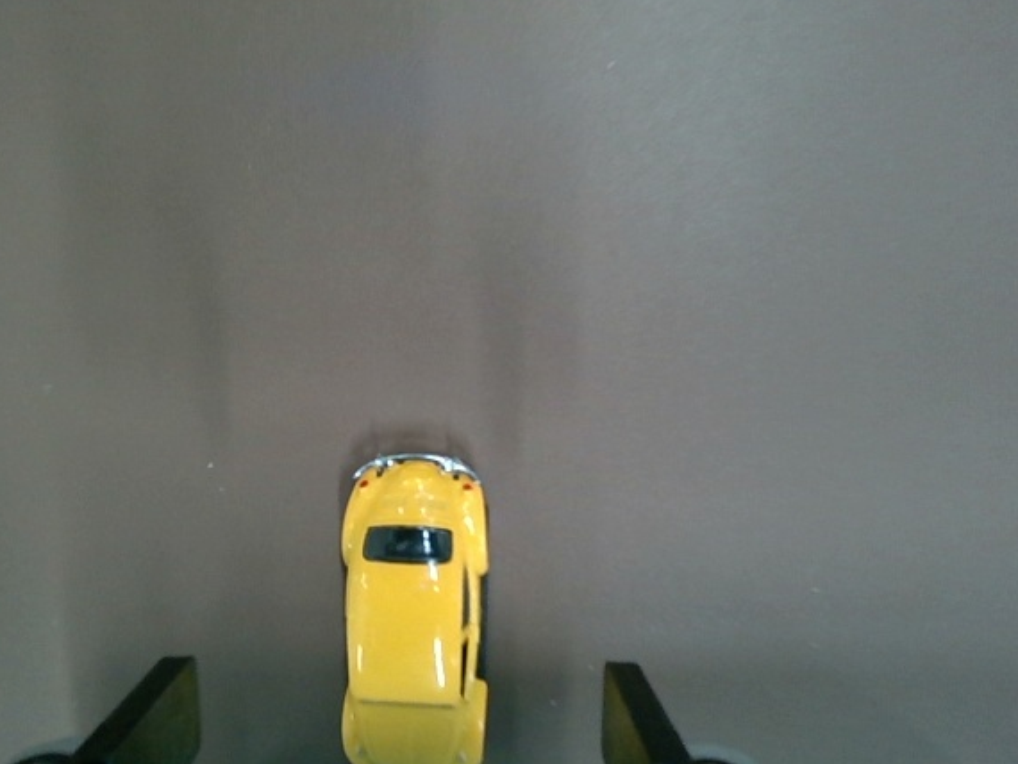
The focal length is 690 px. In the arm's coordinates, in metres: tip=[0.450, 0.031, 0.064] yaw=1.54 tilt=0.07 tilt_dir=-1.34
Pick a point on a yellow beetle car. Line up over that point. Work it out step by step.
Yellow beetle car: pixel (415, 529)
Where the gripper would land: (420, 627)
Gap right in the picture ~ -0.002 m
Gap up in the picture ~ 0.026 m
Picture right, in the arm's axes = (cos(yaw), sin(yaw)) = (cos(1.54), sin(1.54)) = (0.031, 1.000)
Picture up, in the arm's axes = (-sin(yaw), cos(yaw)) = (-1.000, 0.031)
Move = gap right * picture right + gap up * picture up = -0.002 * (0.031, 1.000) + 0.026 * (-1.000, 0.031) = (-0.026, -0.001) m
New position = tip + move = (0.450, 0.031) + (-0.026, -0.001) = (0.424, 0.030) m
Length of the move = sqrt((-0.026)**2 + (-0.001)**2) = 0.026 m
Already lined up (within 0.02 m)? 0.026 >= 0.02, so no
